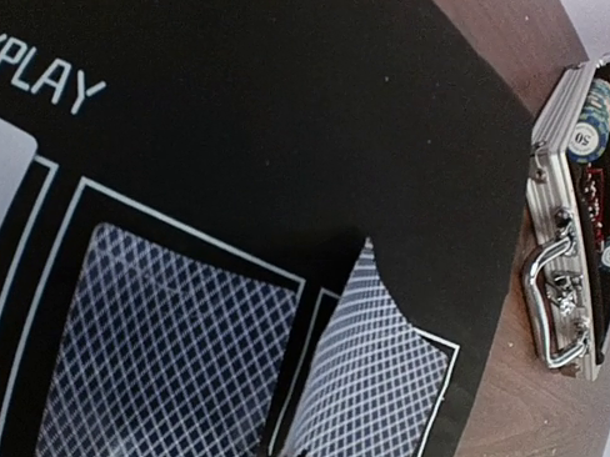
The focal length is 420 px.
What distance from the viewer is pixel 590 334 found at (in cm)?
25.5

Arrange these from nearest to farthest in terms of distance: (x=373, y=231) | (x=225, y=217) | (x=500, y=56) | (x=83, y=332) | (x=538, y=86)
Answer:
1. (x=83, y=332)
2. (x=225, y=217)
3. (x=373, y=231)
4. (x=500, y=56)
5. (x=538, y=86)

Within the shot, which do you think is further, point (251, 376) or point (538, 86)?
point (538, 86)

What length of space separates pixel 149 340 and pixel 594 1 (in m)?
0.53

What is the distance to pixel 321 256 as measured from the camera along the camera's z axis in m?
0.13

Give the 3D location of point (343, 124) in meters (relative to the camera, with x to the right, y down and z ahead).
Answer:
(0.013, -0.034, 0.136)

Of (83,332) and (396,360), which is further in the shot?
(396,360)

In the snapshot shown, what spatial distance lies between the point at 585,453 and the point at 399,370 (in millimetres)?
501

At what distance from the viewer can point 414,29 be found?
0.526 ft

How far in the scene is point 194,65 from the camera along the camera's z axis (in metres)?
0.11

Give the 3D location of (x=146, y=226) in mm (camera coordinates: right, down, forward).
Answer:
(-39, -1, 98)

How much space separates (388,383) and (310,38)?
12.2 cm

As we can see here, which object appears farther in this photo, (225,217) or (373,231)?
(373,231)

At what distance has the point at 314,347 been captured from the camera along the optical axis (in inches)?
4.95

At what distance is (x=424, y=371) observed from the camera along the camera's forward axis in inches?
5.92

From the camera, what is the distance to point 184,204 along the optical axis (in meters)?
0.10

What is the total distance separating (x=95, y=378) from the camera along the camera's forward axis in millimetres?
87

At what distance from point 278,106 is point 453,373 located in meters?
0.12

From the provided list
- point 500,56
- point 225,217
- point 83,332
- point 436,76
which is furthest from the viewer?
point 500,56

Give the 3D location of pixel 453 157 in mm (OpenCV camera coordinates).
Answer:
(62, -30, 168)

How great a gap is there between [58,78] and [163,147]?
3.3cm

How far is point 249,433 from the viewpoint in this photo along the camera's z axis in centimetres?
11.1

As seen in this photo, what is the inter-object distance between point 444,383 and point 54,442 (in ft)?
0.46
